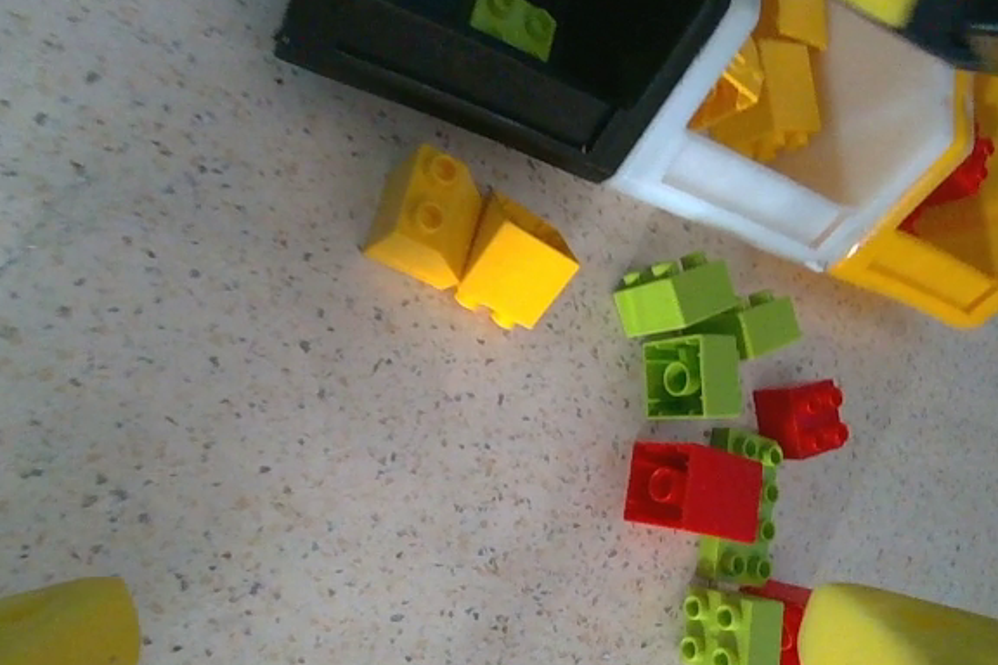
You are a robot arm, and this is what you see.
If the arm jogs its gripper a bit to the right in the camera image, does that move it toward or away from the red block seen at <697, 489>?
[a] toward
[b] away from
[a]
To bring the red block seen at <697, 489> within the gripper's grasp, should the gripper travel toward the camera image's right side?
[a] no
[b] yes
[b]
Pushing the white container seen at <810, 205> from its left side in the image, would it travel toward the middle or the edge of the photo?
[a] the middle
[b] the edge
[b]
